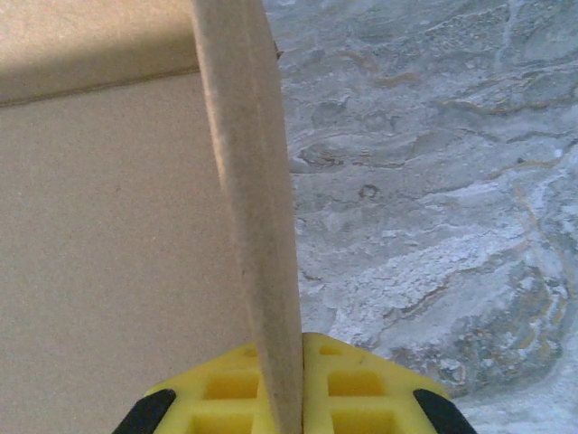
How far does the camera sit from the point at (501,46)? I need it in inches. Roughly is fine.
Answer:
10
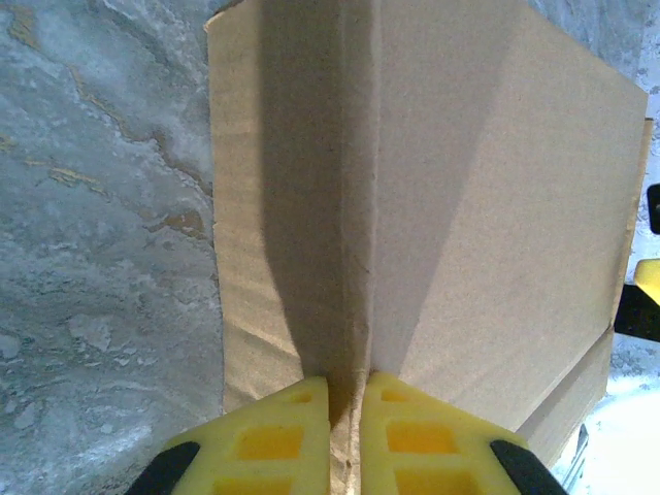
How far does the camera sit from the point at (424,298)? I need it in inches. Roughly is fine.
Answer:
5
